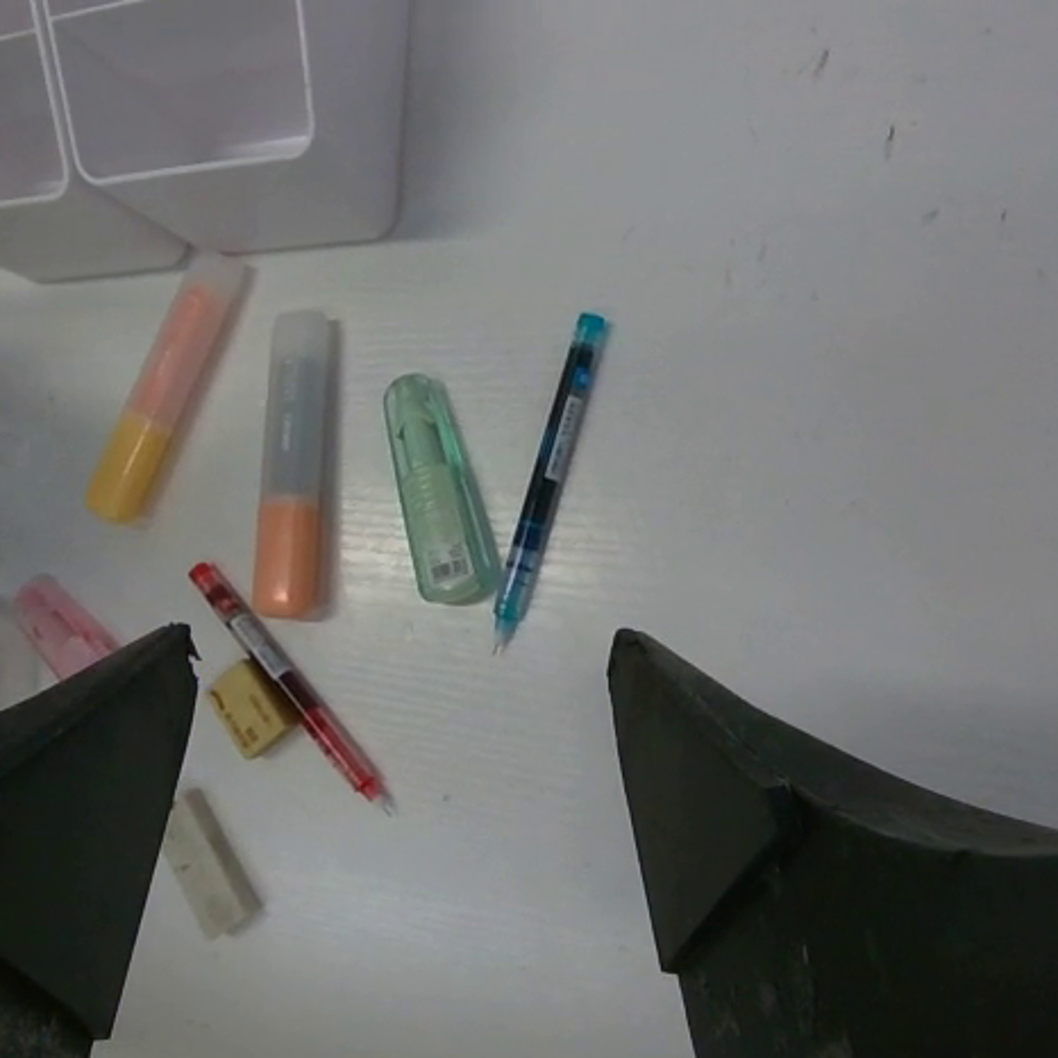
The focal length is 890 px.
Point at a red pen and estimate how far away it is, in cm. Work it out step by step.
Location: (223, 600)
Edges: (197, 565), (388, 811)
Span in the image = √((388 - 197)² + (811 - 565)²) = 311 px
Real span ≈ 12.0 cm
Depth = focal length · real span / span in the image = 890 · 12.0 / 311 = 34.3 cm
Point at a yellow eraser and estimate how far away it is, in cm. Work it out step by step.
Location: (255, 714)
Edges: (223, 675), (276, 741)
Span in the image = √((276 - 223)² + (741 - 675)²) = 85 px
Real span ≈ 3.3 cm
Depth = focal length · real span / span in the image = 890 · 3.3 / 85 = 34.6 cm
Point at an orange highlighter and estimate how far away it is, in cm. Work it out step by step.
Location: (119, 493)
Edges: (106, 519), (223, 258)
Span in the image = √((223 - 106)² + (519 - 258)²) = 286 px
Real span ≈ 11.5 cm
Depth = focal length · real span / span in the image = 890 · 11.5 / 286 = 35.8 cm
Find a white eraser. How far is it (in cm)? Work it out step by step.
Location: (198, 852)
Edges: (175, 878), (230, 850)
Span in the image = √((230 - 175)² + (878 - 850)²) = 62 px
Real span ≈ 2.4 cm
Depth = focal length · real span / span in the image = 890 · 2.4 / 62 = 34.5 cm
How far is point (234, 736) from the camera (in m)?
0.336
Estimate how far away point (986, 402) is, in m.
0.271
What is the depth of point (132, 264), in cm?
37.3
